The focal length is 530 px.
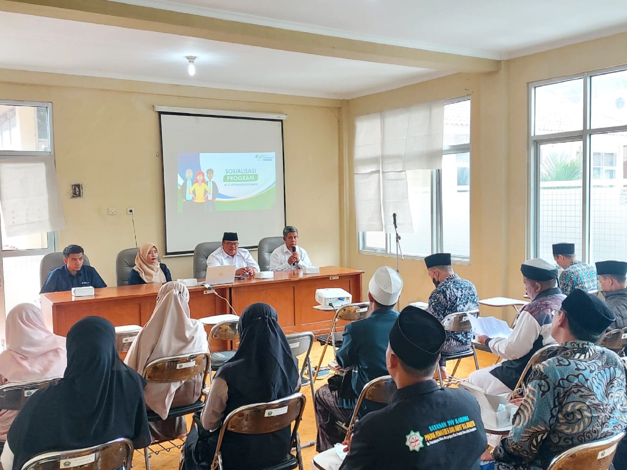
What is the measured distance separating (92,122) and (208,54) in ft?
5.63

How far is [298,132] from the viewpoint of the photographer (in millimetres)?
7477

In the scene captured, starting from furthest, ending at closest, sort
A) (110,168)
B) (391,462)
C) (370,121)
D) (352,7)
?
(370,121), (110,168), (352,7), (391,462)

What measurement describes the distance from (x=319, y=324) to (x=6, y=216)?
3.54 m

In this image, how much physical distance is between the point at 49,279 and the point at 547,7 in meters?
4.85

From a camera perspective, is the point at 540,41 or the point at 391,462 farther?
the point at 540,41

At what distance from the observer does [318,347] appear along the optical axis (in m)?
5.66

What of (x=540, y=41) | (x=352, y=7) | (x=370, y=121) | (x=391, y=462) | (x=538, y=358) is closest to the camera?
(x=391, y=462)

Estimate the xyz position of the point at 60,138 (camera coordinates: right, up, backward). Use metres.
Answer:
(-2.78, 1.07, -5.84)

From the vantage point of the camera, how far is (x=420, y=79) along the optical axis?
21.4ft

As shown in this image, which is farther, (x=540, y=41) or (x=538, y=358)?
(x=540, y=41)

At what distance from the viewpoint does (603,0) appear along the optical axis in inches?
155

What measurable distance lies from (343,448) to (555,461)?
2.28 feet

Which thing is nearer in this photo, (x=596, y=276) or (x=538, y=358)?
(x=538, y=358)

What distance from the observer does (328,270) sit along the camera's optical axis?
5895 millimetres

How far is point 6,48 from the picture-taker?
4.90 meters

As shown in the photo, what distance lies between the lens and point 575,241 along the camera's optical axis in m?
5.16

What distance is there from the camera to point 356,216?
25.1 ft

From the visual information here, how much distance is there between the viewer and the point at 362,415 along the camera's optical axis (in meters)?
2.64

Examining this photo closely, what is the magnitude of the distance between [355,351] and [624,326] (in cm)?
168

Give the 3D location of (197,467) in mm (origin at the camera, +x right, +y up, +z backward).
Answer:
(-517, -1034, -2357)

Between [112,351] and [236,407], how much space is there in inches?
22.0

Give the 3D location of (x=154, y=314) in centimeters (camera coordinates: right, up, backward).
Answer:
(-86, -43, -286)
